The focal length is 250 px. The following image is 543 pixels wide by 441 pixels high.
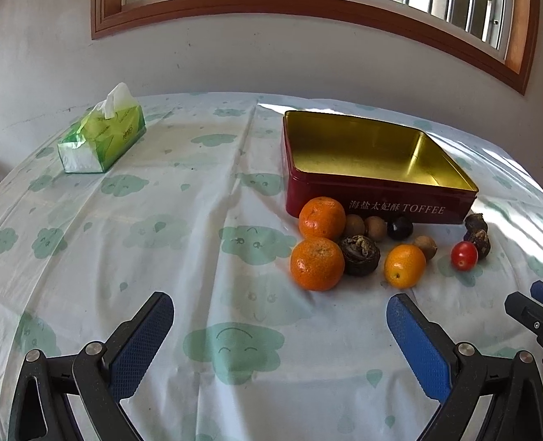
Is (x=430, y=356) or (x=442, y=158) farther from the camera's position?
(x=442, y=158)

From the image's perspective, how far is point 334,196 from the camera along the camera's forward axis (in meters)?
0.23

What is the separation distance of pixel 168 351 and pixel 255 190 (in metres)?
0.18

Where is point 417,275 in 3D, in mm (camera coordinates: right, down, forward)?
(115, 44, 171)

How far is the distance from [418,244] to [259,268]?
146mm

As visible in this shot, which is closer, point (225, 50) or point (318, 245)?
point (318, 245)

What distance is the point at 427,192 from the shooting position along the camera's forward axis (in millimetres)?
223

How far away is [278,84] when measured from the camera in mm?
647

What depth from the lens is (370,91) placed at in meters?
0.63

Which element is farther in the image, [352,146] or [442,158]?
[352,146]

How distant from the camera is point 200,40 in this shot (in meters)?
0.56

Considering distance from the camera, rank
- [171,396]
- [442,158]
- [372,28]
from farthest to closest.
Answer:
[372,28] > [442,158] > [171,396]

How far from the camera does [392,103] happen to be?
0.64 metres

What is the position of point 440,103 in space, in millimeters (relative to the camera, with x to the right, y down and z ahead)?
(538, -375, 611)

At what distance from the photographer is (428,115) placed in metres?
0.65

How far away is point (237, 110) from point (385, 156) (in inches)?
11.51

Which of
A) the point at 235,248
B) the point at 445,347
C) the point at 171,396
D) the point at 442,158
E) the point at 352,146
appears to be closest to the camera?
the point at 445,347

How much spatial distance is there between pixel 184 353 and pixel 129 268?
0.300 ft

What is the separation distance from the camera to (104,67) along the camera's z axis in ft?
1.95

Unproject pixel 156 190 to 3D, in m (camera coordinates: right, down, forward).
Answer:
(-0.132, -0.034, 0.267)

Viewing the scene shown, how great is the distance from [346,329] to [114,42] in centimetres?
93.6

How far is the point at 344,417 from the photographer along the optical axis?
11.5cm

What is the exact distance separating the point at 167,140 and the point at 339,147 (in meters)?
0.27
